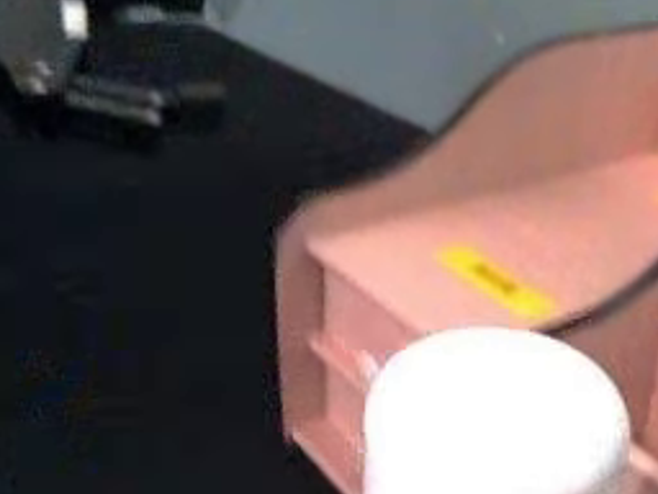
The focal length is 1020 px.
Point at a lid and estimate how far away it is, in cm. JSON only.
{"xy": [497, 433], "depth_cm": 11.9}
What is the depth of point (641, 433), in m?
0.314
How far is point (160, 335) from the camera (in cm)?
44.7
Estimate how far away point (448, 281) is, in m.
0.325
